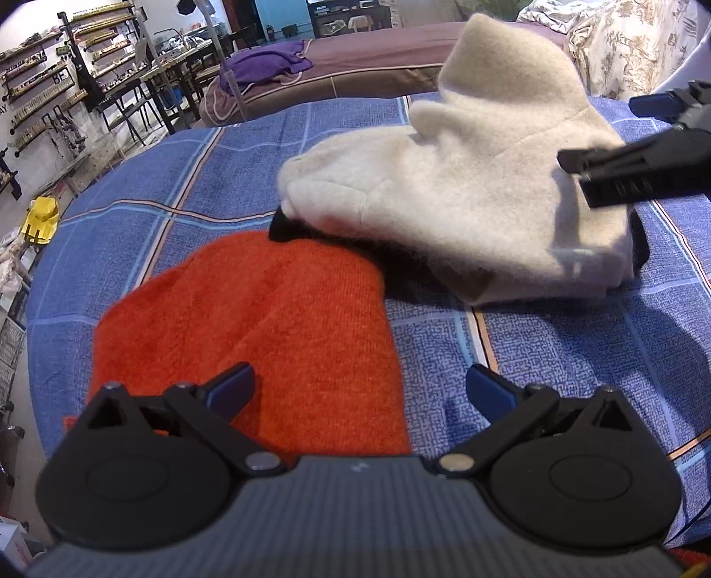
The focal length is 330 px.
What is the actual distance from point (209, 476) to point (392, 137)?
1.020 feet

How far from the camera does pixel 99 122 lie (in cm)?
229.2

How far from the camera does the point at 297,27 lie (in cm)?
359.2

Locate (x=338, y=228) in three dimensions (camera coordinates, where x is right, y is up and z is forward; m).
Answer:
(-0.015, 0.039, 0.218)

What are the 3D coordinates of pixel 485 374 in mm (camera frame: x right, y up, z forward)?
(48, -33, 120)

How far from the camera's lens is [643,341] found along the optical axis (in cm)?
20.8

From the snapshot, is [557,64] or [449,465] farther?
[557,64]

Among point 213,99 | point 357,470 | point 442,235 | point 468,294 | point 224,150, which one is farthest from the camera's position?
point 213,99

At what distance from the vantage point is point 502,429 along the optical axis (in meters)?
0.071

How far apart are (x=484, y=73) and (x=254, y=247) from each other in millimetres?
251

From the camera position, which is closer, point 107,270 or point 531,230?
point 531,230

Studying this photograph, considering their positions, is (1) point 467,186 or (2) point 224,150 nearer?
(1) point 467,186

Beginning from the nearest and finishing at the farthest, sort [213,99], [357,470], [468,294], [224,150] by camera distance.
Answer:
1. [357,470]
2. [468,294]
3. [224,150]
4. [213,99]

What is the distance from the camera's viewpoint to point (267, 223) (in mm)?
352

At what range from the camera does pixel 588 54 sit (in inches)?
26.73

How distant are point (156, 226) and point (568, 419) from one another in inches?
15.74

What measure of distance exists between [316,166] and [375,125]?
17.3 centimetres

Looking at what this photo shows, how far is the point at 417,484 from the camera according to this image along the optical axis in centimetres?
5.4

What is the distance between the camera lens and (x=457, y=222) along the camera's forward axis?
0.235 meters

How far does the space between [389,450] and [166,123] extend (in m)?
3.330

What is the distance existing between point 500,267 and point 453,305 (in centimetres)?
6.6

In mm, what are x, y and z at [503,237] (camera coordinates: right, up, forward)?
(100, 36, 217)

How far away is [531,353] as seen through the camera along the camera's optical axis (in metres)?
0.221
